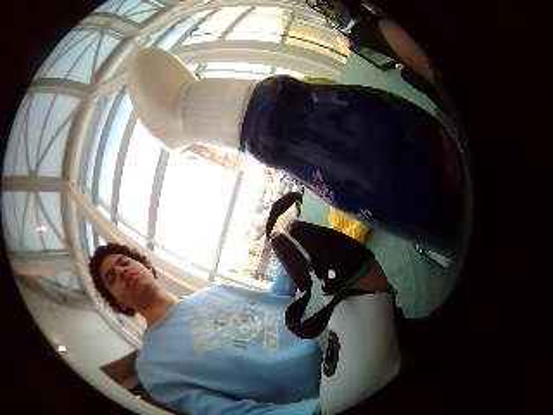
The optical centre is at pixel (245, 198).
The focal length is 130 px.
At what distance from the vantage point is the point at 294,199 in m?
0.897

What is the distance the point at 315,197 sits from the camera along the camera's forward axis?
50.5cm

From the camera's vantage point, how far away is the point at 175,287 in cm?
129.7

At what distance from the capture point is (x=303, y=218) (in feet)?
1.857

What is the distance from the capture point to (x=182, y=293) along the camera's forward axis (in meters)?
1.283

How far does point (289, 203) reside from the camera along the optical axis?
3.019 ft

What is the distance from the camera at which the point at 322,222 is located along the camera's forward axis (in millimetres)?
388

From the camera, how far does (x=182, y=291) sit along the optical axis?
128.4 cm

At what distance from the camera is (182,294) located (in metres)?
1.281
